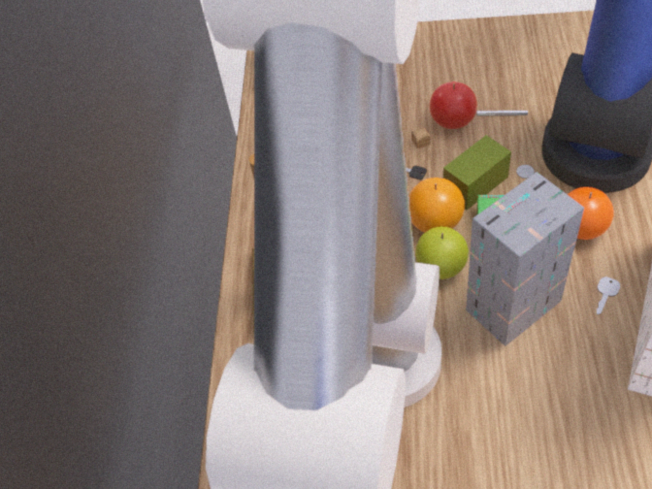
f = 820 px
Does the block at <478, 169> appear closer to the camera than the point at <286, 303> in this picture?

Nope

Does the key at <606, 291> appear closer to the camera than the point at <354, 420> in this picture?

Nope

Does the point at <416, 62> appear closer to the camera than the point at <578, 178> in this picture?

Nope

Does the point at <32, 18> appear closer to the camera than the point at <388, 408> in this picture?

Nope

